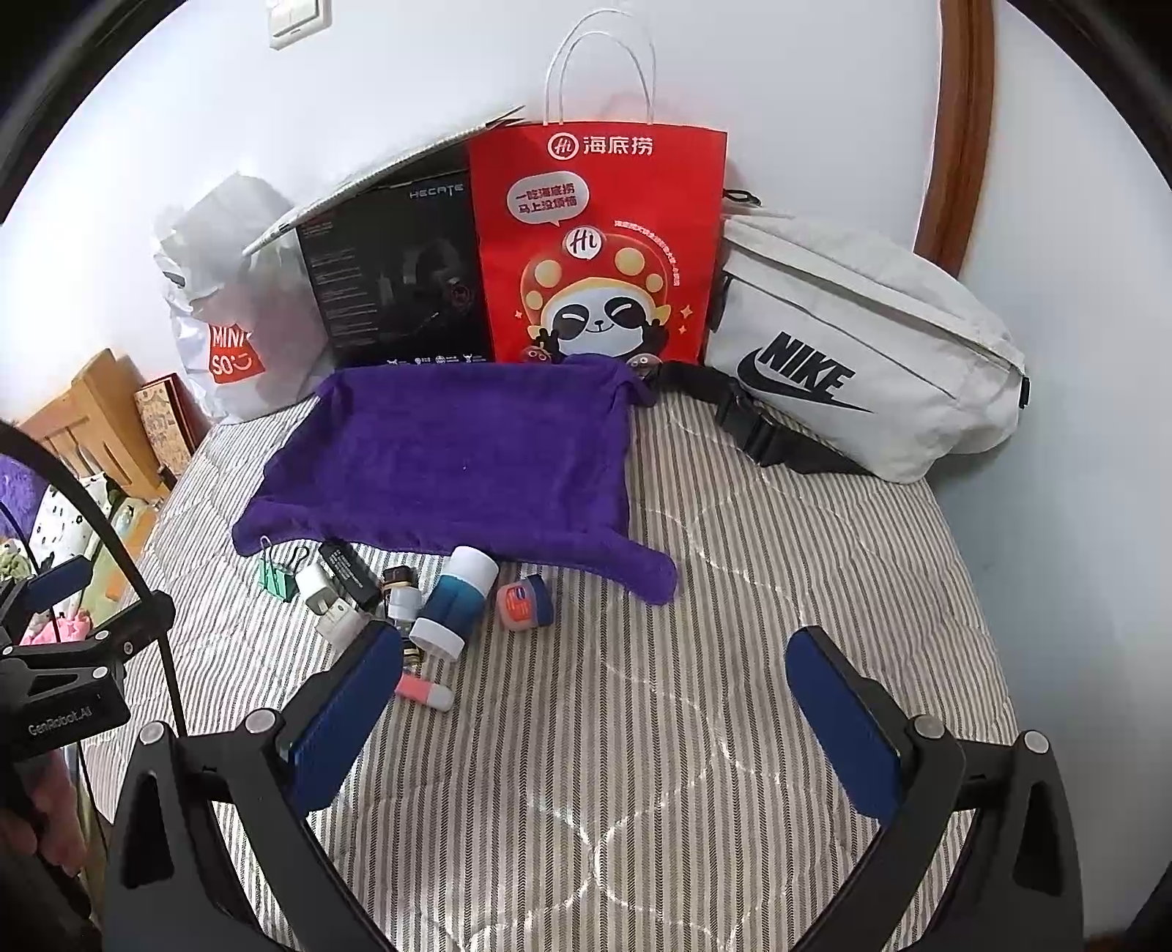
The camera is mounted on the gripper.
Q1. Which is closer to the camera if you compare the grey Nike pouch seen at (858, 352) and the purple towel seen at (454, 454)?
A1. The grey Nike pouch.

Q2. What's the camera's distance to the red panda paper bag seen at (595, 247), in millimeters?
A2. Around 378 mm.

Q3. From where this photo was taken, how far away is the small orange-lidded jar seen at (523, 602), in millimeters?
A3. Around 291 mm.

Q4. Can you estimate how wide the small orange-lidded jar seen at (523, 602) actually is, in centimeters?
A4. Around 3.7 cm.

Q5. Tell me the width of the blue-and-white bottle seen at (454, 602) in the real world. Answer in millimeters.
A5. Around 39 mm.

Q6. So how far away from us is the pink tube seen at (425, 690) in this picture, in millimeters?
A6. Around 256 mm.

